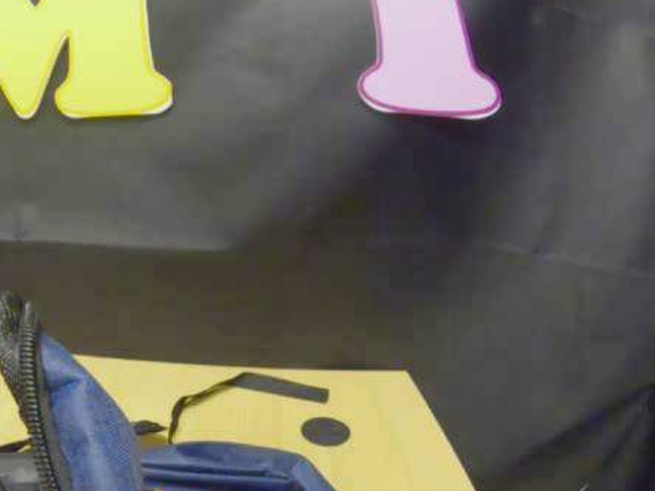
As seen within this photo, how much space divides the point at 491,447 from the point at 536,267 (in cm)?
28.8

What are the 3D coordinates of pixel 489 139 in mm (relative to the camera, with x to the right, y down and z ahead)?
(200, -141, 539)

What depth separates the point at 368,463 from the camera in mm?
444

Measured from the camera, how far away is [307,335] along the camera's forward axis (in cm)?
60.0

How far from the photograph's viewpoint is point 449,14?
489mm

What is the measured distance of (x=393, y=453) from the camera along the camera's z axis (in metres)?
0.467

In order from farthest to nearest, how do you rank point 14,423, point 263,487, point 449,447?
point 449,447, point 14,423, point 263,487

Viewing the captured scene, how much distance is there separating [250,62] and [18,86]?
0.289 m

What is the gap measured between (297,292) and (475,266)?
8.98 inches

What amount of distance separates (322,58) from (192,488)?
0.488 m

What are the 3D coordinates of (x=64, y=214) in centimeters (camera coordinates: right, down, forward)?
(-30.8, -5.1, 52.0)

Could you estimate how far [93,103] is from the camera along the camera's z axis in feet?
1.659

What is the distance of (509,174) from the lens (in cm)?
55.5

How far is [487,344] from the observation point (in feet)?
2.010

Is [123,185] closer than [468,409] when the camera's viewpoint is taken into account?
Yes

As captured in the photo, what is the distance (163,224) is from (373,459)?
0.370 metres

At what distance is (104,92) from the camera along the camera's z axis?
0.505m

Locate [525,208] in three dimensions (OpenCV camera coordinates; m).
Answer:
(0.254, -0.059, 0.569)

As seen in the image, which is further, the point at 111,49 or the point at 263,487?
the point at 111,49

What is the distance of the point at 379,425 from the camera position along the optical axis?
0.519m

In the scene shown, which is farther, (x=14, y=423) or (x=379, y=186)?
(x=379, y=186)

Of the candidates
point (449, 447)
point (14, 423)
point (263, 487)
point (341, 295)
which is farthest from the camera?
point (341, 295)

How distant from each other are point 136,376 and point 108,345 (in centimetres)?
6.8
